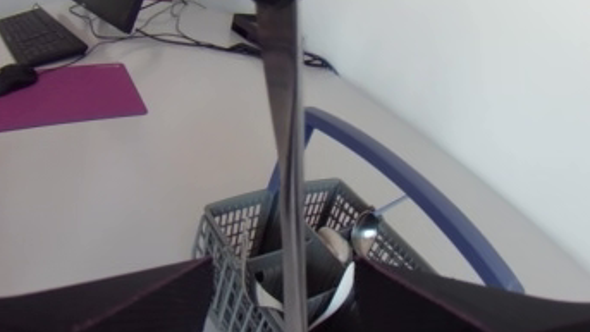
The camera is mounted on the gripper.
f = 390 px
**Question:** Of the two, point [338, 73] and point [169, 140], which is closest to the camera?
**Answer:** point [169, 140]

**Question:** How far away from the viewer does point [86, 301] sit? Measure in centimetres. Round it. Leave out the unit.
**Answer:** 6

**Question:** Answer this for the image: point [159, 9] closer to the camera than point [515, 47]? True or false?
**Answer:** False.

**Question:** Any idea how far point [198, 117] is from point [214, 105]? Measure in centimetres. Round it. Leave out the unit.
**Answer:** 6

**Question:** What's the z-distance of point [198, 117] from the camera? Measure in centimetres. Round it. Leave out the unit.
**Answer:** 67

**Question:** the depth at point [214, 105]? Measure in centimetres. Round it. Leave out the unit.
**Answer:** 73

